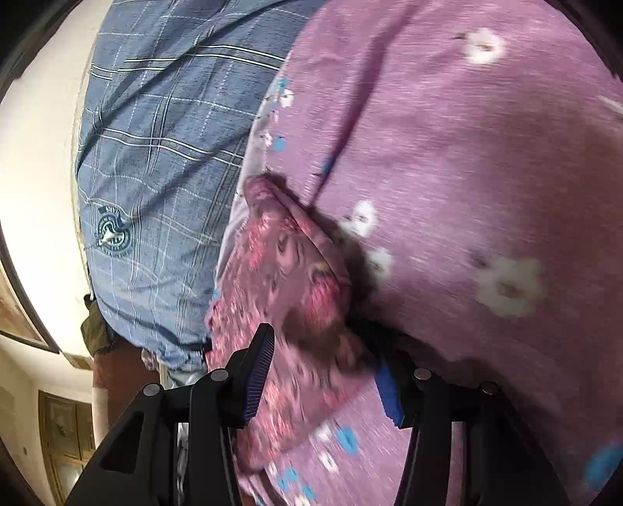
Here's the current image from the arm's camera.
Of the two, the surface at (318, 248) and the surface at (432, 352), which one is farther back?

the surface at (318, 248)

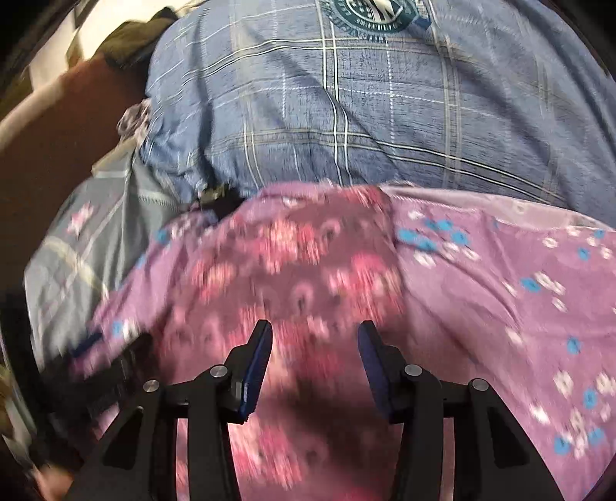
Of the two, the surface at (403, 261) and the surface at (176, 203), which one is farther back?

the surface at (176, 203)

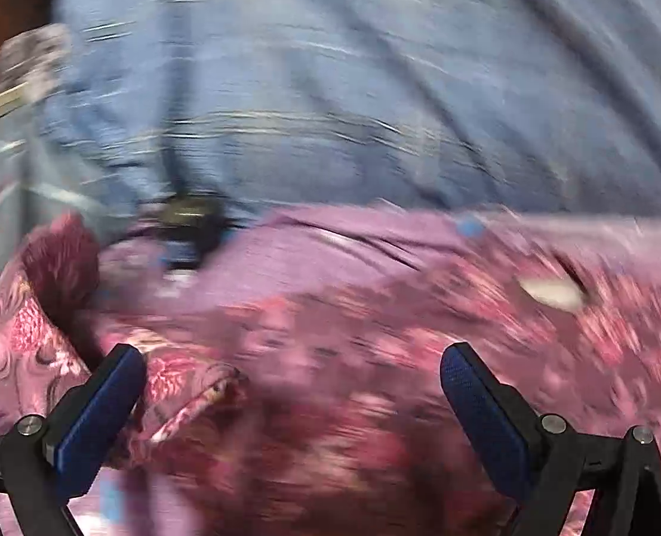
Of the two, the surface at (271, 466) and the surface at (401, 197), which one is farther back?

the surface at (401, 197)

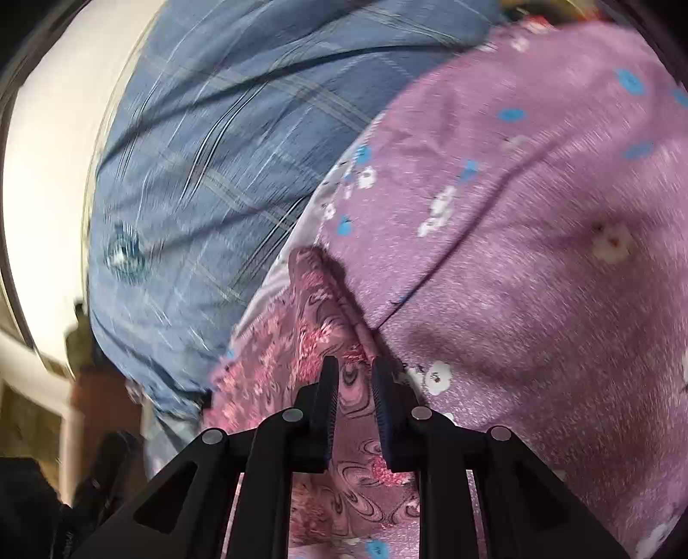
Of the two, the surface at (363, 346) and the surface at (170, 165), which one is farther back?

the surface at (170, 165)

